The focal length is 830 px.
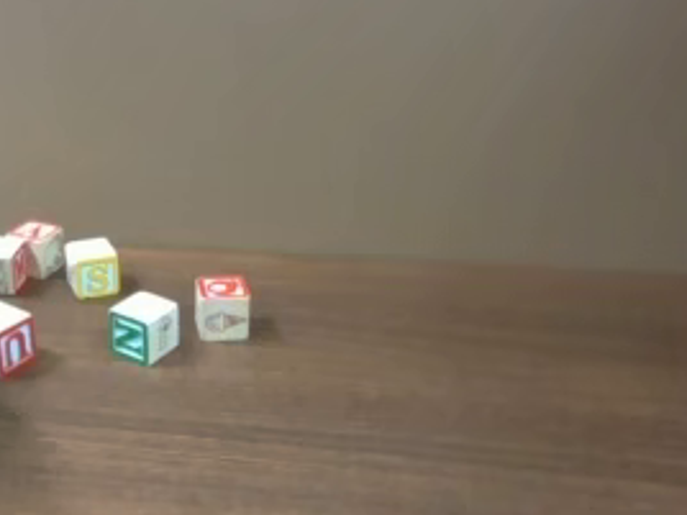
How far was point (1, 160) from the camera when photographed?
0.593 meters

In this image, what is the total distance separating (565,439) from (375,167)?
0.806 feet

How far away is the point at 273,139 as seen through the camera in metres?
0.600

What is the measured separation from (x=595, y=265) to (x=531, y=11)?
19.7cm

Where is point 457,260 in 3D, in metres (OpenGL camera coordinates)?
(0.082, -0.002, -0.650)

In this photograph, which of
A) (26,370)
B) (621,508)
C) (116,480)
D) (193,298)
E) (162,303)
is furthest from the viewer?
(193,298)

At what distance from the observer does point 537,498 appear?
40.6 cm

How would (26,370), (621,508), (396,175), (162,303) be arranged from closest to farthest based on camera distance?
(621,508) → (26,370) → (162,303) → (396,175)

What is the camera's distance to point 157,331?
0.473 meters

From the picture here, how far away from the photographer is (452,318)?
56.5cm

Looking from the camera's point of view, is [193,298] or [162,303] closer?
[162,303]

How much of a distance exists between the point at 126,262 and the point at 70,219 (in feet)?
0.202

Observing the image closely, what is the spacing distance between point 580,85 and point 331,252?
0.680ft

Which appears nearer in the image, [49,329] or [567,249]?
[49,329]

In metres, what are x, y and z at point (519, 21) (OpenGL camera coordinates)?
(0.113, 0.156, -0.578)

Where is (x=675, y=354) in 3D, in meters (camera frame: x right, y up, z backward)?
(0.200, -0.060, -0.547)

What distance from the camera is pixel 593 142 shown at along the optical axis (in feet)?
2.024

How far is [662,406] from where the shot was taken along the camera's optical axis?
19.36 inches

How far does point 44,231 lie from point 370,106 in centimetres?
24.6

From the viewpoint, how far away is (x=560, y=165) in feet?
2.043

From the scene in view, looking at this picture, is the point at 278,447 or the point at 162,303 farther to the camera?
the point at 162,303

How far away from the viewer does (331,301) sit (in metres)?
0.572
